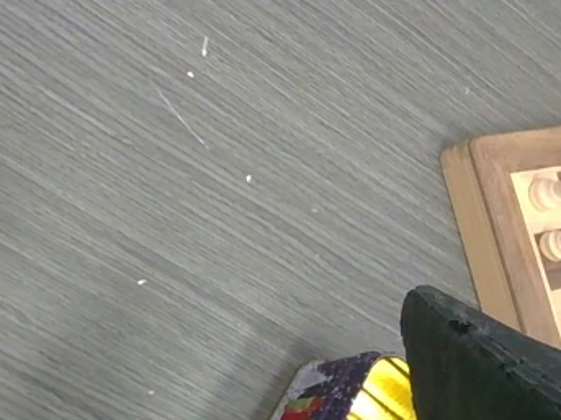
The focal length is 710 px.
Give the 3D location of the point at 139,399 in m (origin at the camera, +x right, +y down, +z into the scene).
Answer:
(-0.057, 0.076, 0.279)

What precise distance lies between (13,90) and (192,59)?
0.085m

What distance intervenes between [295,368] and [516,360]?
223 mm

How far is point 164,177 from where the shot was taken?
1.009ft

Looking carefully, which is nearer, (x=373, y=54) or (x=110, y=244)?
(x=110, y=244)

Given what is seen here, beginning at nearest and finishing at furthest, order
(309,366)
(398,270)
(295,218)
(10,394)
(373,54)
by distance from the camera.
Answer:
(10,394)
(309,366)
(295,218)
(398,270)
(373,54)

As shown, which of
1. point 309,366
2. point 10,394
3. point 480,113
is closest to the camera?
point 10,394

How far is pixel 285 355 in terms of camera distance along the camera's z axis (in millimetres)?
316

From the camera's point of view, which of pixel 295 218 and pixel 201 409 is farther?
pixel 295 218

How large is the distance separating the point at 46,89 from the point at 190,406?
14.6 centimetres

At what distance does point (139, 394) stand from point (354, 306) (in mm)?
113

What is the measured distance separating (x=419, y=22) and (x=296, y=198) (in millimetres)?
139

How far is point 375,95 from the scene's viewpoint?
377 mm

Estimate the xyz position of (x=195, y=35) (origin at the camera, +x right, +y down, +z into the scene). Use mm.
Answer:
(-41, -83, 333)

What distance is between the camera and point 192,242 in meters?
0.307

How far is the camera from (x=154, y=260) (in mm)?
296

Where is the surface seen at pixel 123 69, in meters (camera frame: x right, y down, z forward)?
(-0.071, -0.063, 0.310)

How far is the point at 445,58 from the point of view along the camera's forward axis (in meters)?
0.410

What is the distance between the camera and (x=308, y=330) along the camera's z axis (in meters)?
0.325

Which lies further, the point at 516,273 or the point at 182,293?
the point at 516,273

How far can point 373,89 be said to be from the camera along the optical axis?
378 mm

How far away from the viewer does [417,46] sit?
1.318ft

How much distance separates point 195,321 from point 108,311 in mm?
38
